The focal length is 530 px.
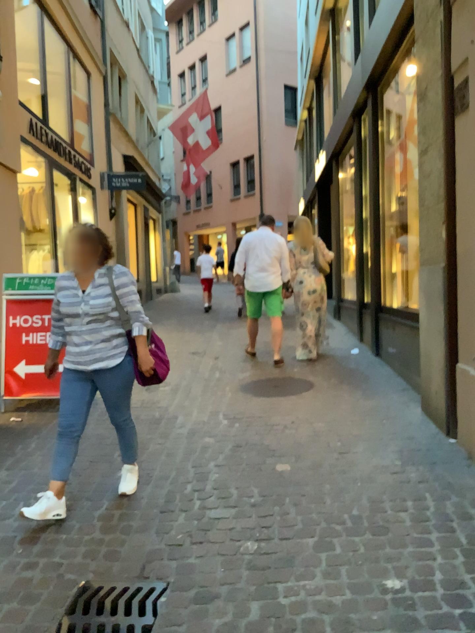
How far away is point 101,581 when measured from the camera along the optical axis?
227cm

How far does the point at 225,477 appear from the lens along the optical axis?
3176mm

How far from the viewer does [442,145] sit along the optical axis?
131 inches

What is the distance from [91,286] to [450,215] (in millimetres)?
2255

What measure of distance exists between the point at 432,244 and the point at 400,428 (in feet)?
4.39

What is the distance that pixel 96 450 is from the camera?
3662 mm

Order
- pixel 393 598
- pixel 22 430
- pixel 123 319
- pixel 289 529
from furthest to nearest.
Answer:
pixel 22 430
pixel 123 319
pixel 289 529
pixel 393 598

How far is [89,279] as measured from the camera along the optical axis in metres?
2.87

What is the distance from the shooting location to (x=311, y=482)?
3047 mm

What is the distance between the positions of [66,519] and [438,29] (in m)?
3.53

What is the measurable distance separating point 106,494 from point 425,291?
2.43 m

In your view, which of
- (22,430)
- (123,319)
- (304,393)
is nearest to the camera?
(123,319)

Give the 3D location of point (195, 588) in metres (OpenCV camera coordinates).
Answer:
(-0.17, 1.14, 2.16)

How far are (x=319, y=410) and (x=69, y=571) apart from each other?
252 centimetres

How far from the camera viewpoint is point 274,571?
7.27ft

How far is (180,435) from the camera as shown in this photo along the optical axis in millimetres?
3941

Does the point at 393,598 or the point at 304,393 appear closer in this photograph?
the point at 393,598

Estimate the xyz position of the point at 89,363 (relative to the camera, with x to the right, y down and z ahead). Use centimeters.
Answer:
(-79, 29, 285)

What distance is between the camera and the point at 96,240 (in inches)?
111

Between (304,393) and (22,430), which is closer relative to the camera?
(22,430)

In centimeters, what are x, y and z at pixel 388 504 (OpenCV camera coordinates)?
(78, 101, 273)

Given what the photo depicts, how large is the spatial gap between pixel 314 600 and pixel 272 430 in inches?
77.2

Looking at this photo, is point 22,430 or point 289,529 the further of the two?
point 22,430
